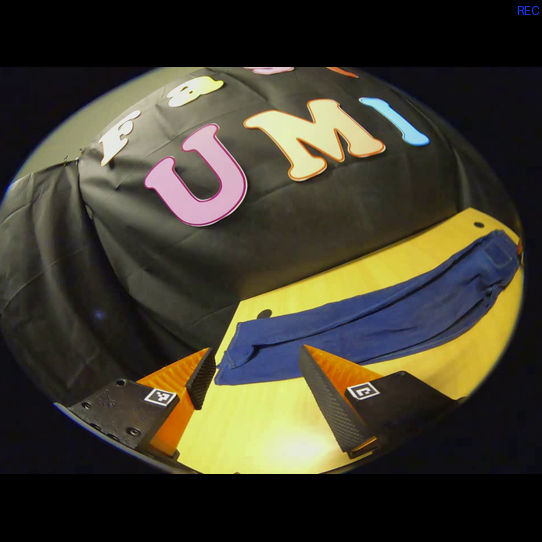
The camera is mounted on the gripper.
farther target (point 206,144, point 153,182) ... point 153,182
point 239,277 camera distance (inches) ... 23
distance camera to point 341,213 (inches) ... 18
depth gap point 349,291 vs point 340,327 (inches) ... 4
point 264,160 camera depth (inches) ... 15
